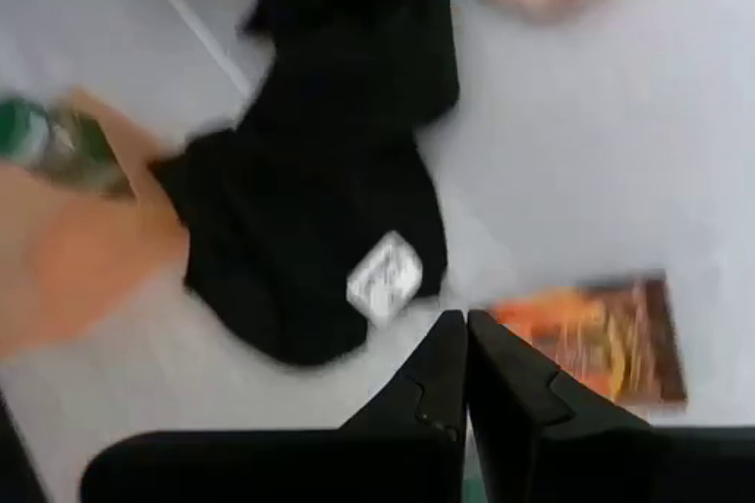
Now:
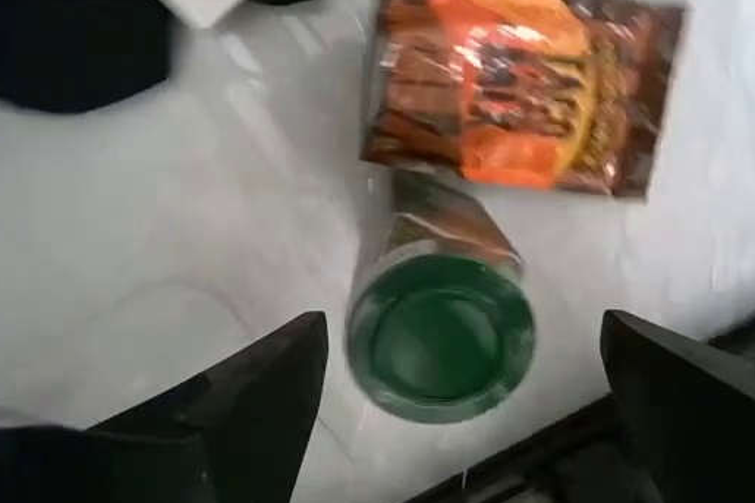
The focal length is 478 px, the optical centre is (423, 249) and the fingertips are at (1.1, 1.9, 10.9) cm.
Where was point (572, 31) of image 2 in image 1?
[592, 308]
